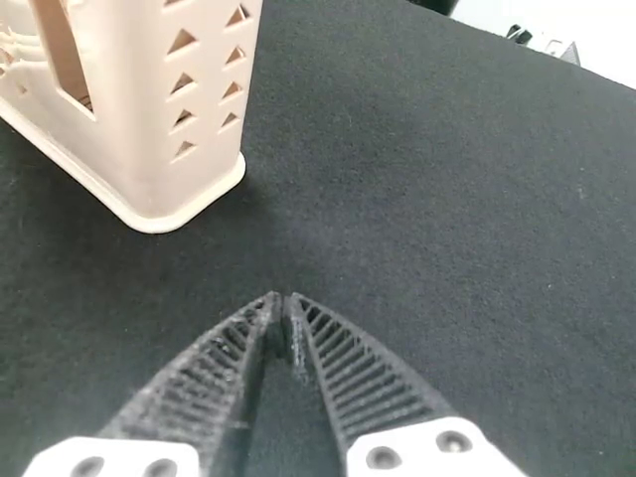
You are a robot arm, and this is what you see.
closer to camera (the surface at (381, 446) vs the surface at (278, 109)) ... surface at (381, 446)
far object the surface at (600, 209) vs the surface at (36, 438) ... surface at (600, 209)
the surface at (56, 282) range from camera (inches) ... 7
